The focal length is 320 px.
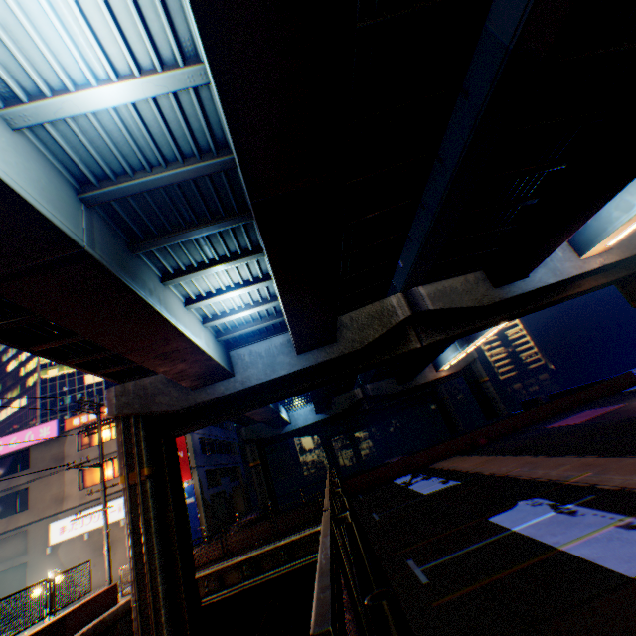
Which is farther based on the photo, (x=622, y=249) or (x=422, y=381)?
(x=422, y=381)

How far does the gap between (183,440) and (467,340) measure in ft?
93.3

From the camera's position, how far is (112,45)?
16.3 feet

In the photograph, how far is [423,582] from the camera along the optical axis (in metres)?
5.97

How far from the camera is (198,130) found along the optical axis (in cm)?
652

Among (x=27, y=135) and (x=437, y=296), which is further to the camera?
(x=437, y=296)

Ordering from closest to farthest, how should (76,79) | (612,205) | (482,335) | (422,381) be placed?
1. (76,79)
2. (612,205)
3. (482,335)
4. (422,381)

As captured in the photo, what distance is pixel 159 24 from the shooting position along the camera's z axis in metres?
4.93

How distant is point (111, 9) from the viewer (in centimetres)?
462

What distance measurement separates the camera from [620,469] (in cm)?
790

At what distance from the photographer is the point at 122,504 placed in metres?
24.2

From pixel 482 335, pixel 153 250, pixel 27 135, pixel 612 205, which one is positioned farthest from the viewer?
pixel 482 335

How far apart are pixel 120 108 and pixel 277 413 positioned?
91.3 feet

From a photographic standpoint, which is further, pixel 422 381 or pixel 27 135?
pixel 422 381

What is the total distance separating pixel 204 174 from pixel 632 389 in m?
27.8

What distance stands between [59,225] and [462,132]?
39.0ft

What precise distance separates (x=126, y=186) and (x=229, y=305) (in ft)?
22.2

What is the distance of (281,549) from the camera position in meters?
15.3

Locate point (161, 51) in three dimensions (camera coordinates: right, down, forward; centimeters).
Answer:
(-257, -438, 522)

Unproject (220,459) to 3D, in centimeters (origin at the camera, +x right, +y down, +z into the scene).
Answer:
(-1054, 1525, 3425)

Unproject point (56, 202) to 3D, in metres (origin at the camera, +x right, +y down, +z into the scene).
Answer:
(-4.71, -2.08, 5.72)

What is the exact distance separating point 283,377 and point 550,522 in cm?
1165

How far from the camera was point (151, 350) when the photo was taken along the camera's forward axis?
1075 centimetres
